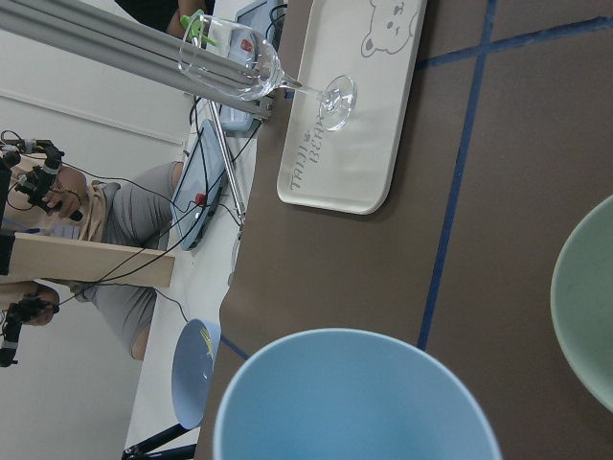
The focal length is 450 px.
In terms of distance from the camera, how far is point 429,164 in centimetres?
43.1

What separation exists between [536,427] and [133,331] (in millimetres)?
1306

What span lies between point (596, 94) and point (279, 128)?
0.444m

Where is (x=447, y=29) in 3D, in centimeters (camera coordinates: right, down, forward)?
(13.8, -19.9, 43.6)

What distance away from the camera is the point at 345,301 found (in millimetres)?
500

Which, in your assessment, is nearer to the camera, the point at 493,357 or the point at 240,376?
the point at 240,376

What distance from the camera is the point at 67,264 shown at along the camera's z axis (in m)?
1.133

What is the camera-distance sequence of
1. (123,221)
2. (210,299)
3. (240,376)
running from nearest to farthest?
(240,376), (210,299), (123,221)

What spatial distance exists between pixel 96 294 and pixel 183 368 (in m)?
0.797

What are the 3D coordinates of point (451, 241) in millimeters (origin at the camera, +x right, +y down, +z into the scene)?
(129, 8, 397)

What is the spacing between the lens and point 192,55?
450 mm

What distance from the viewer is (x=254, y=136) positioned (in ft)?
3.218

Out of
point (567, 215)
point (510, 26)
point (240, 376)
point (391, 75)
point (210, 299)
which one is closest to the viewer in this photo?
point (240, 376)

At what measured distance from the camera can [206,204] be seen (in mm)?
1066

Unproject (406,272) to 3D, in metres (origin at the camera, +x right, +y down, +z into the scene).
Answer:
(0.097, 0.039, 0.434)

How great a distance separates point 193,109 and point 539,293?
3.821ft

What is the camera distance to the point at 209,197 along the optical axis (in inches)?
41.80

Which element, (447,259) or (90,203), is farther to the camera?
(90,203)

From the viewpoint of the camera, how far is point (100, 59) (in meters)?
0.573

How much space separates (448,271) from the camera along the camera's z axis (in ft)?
1.295

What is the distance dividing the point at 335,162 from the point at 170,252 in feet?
2.864

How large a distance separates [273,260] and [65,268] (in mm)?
756

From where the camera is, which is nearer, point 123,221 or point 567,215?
point 567,215
